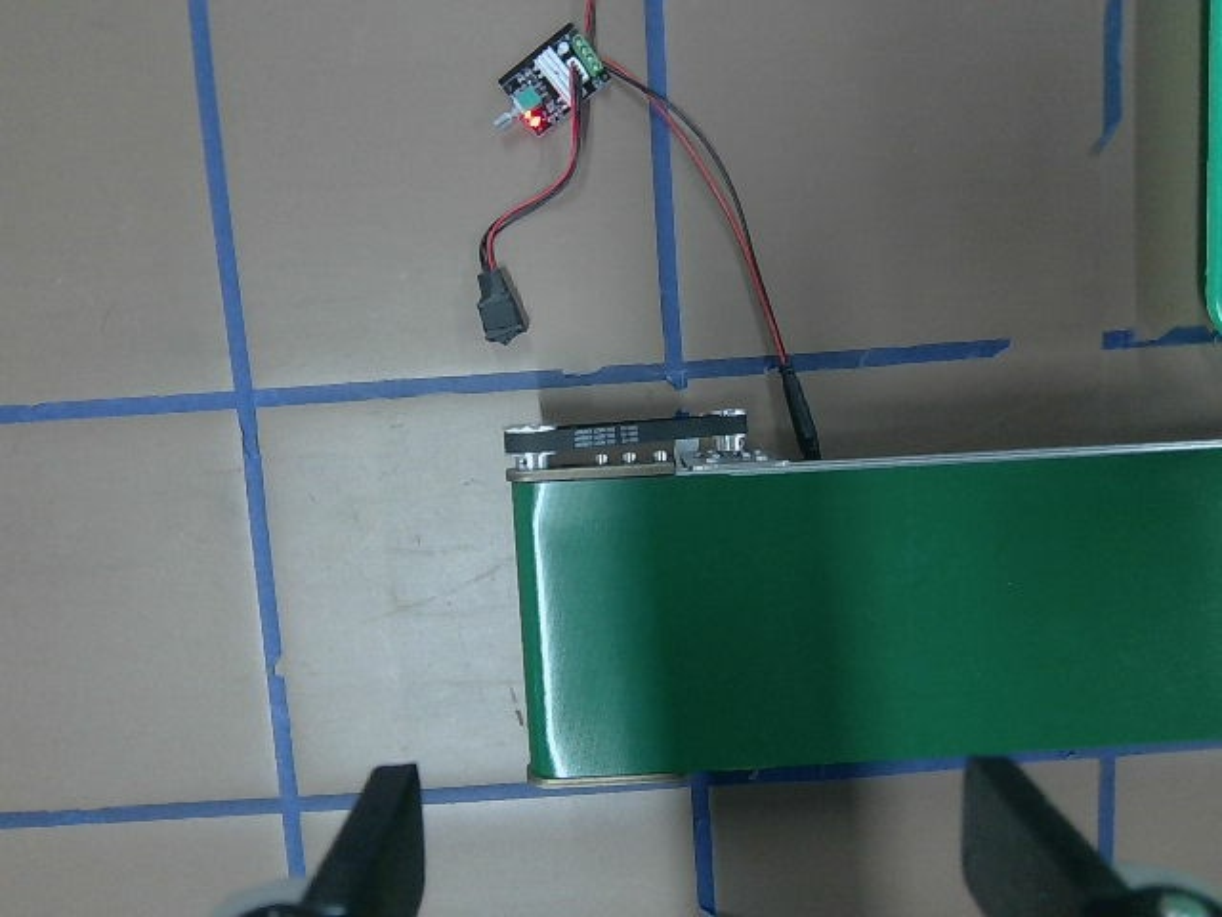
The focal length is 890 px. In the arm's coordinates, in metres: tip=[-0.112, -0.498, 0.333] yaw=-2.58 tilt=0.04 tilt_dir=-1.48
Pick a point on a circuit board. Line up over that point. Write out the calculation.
Circuit board: pixel (537, 86)
Spot straight below the gripper: (637, 536)
Error right in the image ≈ -0.047 m
Error up in the image ≈ 0.230 m
Image right, in the arm's axes = (cos(yaw), sin(yaw)) = (cos(-2.58), sin(-2.58)) = (-0.846, -0.533)
Image up, in the arm's axes = (-sin(yaw), cos(yaw)) = (0.533, -0.846)
Move = error right * image right + error up * image up = -0.047 * (-0.846, -0.533) + 0.230 * (0.533, -0.846) = (0.162, -0.170) m
Target = tip + move = (-0.112, -0.498) + (0.162, -0.170) = (0.050, -0.668) m
Length of the move = sqrt(0.162^2 + (-0.170)^2) = 0.235 m
Lined up already (within 0.02 m)? 0.235 >= 0.02, so no
